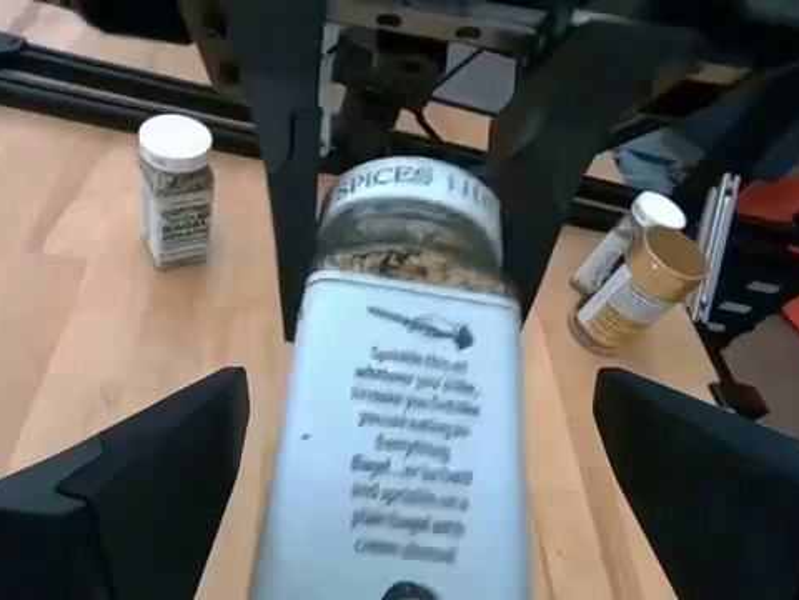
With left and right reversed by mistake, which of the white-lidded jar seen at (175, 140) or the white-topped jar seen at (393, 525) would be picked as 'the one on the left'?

the white-topped jar

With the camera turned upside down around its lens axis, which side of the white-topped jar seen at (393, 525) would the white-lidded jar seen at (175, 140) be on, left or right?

right

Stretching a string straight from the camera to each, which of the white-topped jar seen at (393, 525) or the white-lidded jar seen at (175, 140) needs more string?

the white-lidded jar

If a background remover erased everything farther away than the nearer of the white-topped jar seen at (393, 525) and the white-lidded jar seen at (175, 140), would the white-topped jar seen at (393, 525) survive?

yes

